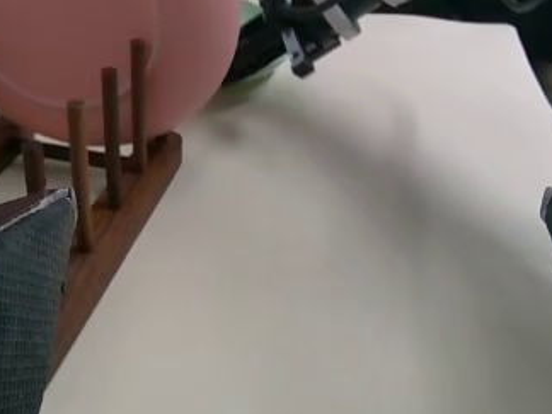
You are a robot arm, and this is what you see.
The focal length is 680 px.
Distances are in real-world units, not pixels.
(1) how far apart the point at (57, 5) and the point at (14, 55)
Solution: Straight line: 42 millimeters.
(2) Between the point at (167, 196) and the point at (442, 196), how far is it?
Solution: It comes to 165 millimeters.
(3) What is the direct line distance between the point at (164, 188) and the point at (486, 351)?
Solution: They're about 192 millimeters apart.
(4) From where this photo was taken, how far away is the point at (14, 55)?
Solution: Depth: 364 millimeters.
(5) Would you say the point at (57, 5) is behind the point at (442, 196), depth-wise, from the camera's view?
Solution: Nope
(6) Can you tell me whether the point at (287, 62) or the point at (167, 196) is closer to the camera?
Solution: The point at (167, 196).
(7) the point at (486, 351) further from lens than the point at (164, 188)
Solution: Nope
